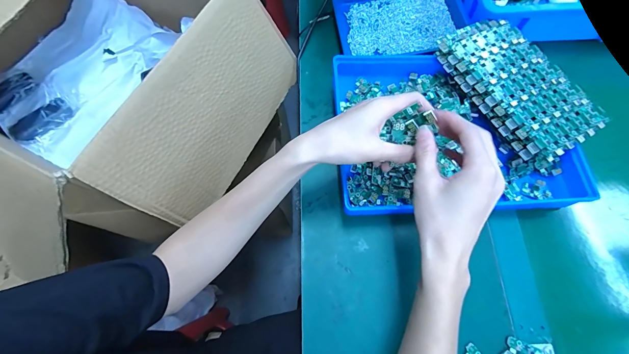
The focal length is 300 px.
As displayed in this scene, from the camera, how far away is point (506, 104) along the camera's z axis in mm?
388

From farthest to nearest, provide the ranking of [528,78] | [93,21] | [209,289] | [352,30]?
[209,289] > [93,21] > [352,30] > [528,78]

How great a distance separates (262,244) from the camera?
3.634 feet

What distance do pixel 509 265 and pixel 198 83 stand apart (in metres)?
0.474

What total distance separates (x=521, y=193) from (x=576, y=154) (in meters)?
0.100

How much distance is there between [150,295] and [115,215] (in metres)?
0.557

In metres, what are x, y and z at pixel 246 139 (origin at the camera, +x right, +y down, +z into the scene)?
(-0.107, -0.059, 0.478)

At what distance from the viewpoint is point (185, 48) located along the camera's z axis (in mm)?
381

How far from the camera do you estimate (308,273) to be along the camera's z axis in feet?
1.300

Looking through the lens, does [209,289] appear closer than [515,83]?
No

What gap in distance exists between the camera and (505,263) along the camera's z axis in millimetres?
394

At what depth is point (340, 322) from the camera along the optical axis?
0.368 meters

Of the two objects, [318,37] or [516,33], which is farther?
[318,37]

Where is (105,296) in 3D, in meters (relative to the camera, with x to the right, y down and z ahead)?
(-0.190, 0.109, 0.275)

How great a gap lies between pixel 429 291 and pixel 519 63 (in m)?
0.349

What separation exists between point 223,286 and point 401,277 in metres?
0.882

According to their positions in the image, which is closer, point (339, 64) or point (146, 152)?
point (146, 152)

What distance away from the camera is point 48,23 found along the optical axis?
63.7 centimetres

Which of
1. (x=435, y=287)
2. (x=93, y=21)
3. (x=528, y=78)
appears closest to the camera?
(x=435, y=287)

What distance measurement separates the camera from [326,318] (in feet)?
1.225

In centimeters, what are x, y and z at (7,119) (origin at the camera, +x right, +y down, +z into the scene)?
(-61.7, -11.5, 60.9)

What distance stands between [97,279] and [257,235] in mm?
814

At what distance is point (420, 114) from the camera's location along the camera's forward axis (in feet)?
1.015
